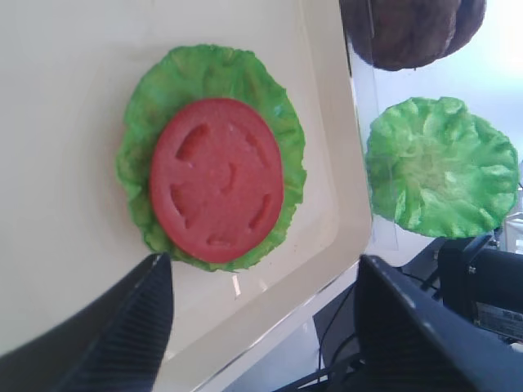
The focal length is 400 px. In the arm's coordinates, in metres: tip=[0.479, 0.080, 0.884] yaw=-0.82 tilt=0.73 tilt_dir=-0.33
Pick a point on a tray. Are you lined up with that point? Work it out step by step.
Tray: pixel (75, 60)
Where the gripper would land if lowered vertically: (147, 229)
Error right in the picture ≈ -0.025 m
Error up in the picture ≈ 0.078 m
Picture right, in the arm's axes = (cos(yaw), sin(yaw)) = (cos(-0.82), sin(-0.82)) = (0.682, -0.731)
Picture up, in the arm's axes = (-sin(yaw), cos(yaw)) = (0.731, 0.682)
Move = error right * picture right + error up * picture up = -0.025 * (0.682, -0.731) + 0.078 * (0.731, 0.682) = (0.040, 0.071) m
New position = tip + move = (0.479, 0.080) + (0.040, 0.071) = (0.519, 0.151) m
Distance to move = sqrt(0.040^2 + 0.071^2) = 0.081 m
Lined up (within 0.02 m)? 0.081 >= 0.02, so no
